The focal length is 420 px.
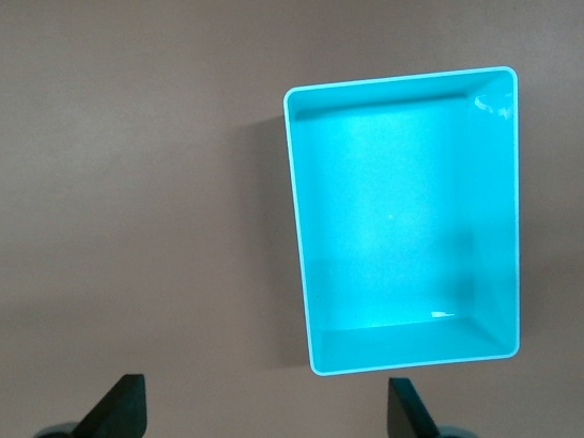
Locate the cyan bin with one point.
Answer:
(302,233)

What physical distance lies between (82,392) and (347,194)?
0.46 m

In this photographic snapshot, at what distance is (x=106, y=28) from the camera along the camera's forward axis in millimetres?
511

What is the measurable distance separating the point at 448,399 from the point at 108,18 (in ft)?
2.18

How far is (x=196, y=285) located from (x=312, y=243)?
16.5 cm

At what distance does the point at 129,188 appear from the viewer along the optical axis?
0.54m

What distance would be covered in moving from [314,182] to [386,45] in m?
0.19

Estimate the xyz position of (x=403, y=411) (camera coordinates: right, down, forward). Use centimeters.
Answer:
(3.4, 5.9, 12.2)

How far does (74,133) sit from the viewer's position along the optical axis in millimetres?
528

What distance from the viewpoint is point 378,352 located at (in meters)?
0.49

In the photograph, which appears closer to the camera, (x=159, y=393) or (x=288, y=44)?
(x=288, y=44)

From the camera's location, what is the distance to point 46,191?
1.766ft

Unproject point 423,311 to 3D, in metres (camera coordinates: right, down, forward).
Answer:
(0.177, 0.125, 0.552)

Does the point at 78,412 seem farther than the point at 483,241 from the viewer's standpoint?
Yes

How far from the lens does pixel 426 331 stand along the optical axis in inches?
20.82

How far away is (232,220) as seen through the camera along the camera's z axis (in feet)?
1.77

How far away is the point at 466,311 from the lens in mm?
550
